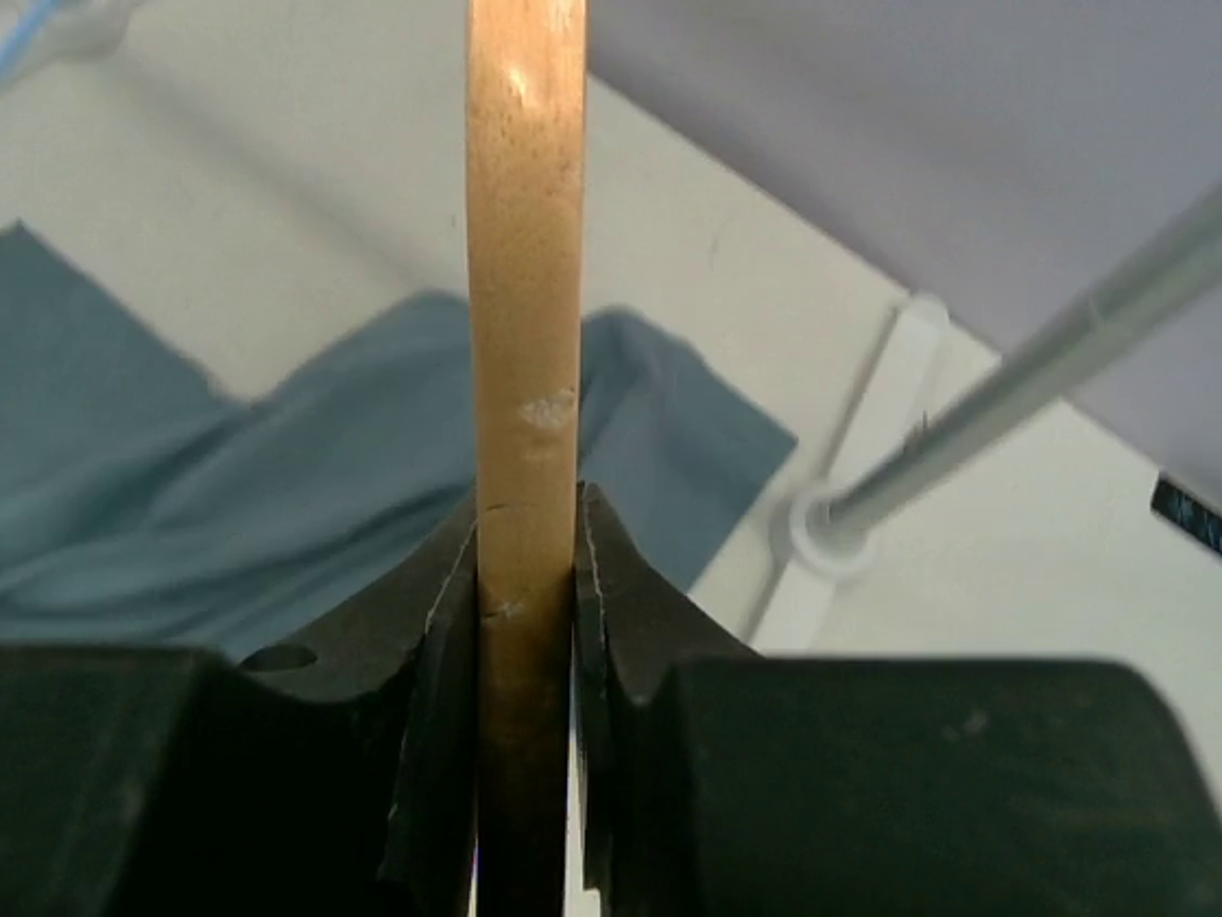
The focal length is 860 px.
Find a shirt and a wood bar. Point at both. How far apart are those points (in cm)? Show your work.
Shirt: pixel (140, 503), depth ≈ 42.9 cm
Wood bar: pixel (526, 197), depth ≈ 8.1 cm
Offset across the image ≈ 22.6 cm
Depth offset = 42.9 − 8.1 = 34.8 cm
Straight-line distance = √(offset across the image² + depth offset²) = √(22.6² + 34.8²) = 41.5 cm
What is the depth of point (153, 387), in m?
0.460
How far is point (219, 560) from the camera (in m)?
0.389
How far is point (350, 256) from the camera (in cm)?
51.8
